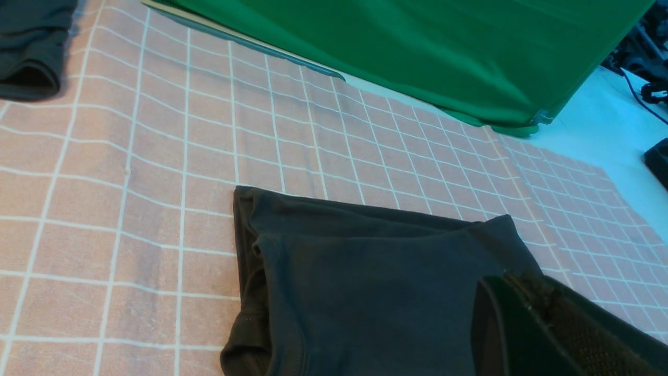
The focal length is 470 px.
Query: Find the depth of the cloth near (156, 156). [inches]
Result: Roughly 16.9 inches from the viewpoint.
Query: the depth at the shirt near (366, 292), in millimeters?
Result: I'd estimate 414 millimeters.
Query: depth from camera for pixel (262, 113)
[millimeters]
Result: I'd say 546 millimeters.
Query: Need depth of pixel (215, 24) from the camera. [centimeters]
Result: Approximately 64.1 centimeters.
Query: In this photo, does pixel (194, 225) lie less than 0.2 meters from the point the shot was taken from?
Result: No
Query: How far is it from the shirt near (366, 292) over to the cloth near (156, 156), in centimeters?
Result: It's about 22.5 centimeters.
